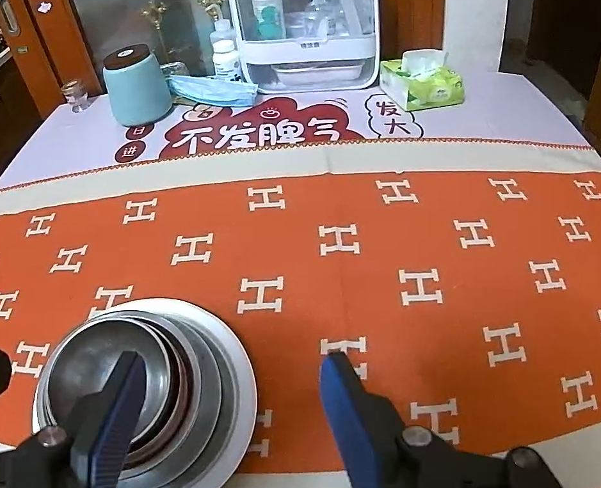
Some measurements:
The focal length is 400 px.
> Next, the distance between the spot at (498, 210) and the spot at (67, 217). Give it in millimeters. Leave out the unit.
612
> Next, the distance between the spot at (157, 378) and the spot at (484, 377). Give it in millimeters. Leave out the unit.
297
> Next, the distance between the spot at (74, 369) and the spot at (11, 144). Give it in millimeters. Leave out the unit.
1687
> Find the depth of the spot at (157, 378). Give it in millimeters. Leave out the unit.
257
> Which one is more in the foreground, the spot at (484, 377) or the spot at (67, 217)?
spot at (484, 377)
